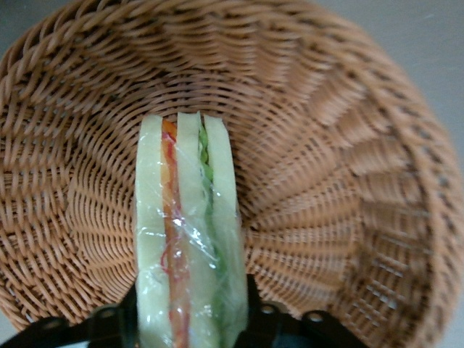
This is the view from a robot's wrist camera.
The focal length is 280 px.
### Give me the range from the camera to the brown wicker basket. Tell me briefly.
Estimated at 7.1 inches.

